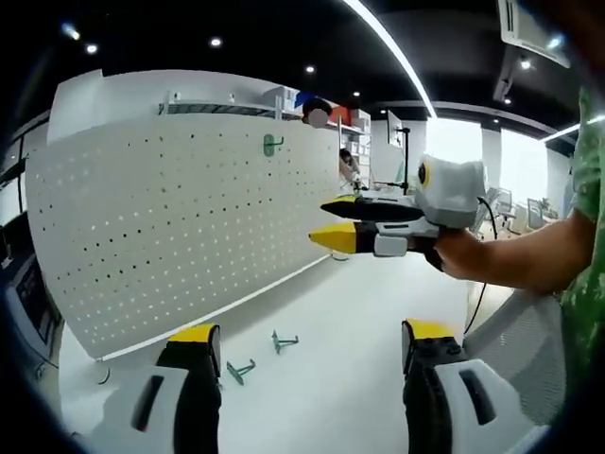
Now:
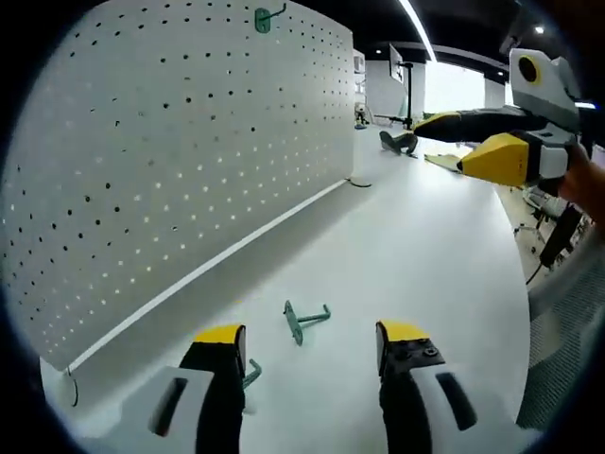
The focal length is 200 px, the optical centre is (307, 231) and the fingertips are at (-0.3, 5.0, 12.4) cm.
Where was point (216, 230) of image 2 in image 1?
[215, 285]
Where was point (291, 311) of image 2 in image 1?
[275, 336]
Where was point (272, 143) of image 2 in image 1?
[271, 225]
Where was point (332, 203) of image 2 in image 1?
[316, 273]
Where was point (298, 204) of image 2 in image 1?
[291, 271]
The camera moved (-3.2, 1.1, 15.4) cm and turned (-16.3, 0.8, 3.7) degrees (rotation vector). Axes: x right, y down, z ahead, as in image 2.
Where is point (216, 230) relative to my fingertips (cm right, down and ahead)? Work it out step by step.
Same point in image 1: (215, 285)
Lens distortion: small
With the camera's turn undone = (215, 285) rotated by (16.3, -0.8, -3.7) degrees = (217, 233)
Disparity in y = 233 - 230 = 3 px, too small to triangulate
Depth by eye ≈ 23.3 cm
Right of the camera ≈ -11.5 cm
Down from the camera ≈ -0.2 cm
Offset = (right, down, depth) - fingertips = (-11.5, -0.2, 23.3) - (-0.3, 5.0, 12.4) = (-11.2, -5.2, 10.9) cm
Is that point where the fingertips would close? no
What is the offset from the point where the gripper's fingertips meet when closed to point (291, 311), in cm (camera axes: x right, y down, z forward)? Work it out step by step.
Same point in image 1: (275, 336)
Lens distortion: too large to triangulate
Depth by eye ≈ 17.4 cm
Right of the camera ≈ -1.5 cm
Down from the camera ≈ 7.4 cm
Offset = (right, down, depth) - fingertips = (-1.5, 7.4, 17.4) - (-0.3, 5.0, 12.4) = (-1.2, 2.4, 5.0) cm
Is that point where the fingertips would close? no
